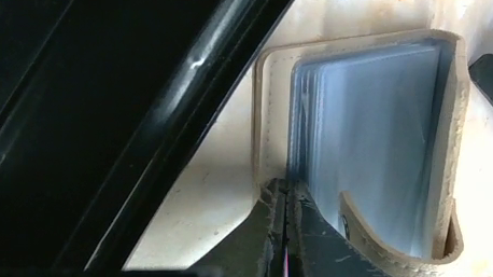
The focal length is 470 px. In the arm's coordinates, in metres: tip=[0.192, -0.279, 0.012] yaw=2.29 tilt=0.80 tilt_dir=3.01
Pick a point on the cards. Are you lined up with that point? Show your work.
Cards: at (369, 142)
Where the gripper would land if lowered straight down: (276, 185)
Error right in the picture ≈ 0.037 m
Error up in the picture ≈ 0.007 m
Picture right, in the arm's axes = (cos(yaw), sin(yaw)) = (cos(2.29), sin(2.29)) = (-0.659, 0.752)
Picture up, in the arm's axes = (-sin(yaw), cos(yaw)) = (-0.752, -0.659)
Move = error right × picture right + error up × picture up = 0.037 × (-0.659, 0.752) + 0.007 × (-0.752, -0.659) = (-0.030, 0.023) m
Target = tip + move = (0.192, -0.279) + (-0.030, 0.023) = (0.162, -0.256) m
Distance to move = √((-0.030)² + 0.023²) = 0.038 m
Lined up (within 0.02 m)? 0.038 ≥ 0.02, so no
